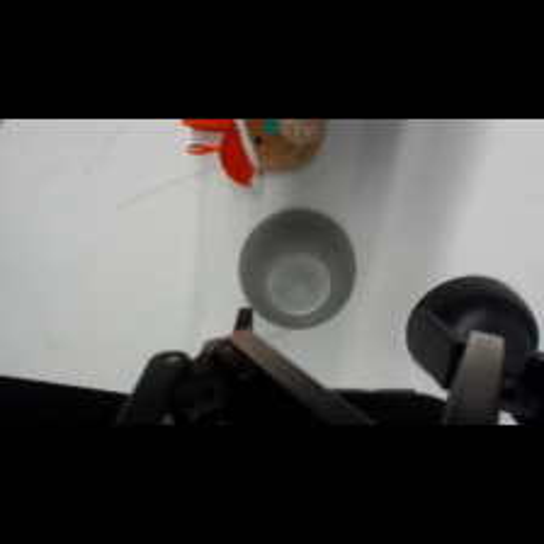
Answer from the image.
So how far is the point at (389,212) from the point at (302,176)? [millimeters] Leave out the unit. 135
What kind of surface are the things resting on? They are resting on a plain white surface that looks like a cloth.
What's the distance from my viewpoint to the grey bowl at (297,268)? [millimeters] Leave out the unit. 395
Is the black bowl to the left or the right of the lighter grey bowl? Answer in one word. Right
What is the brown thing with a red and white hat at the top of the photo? a gingerbread-like plush toy
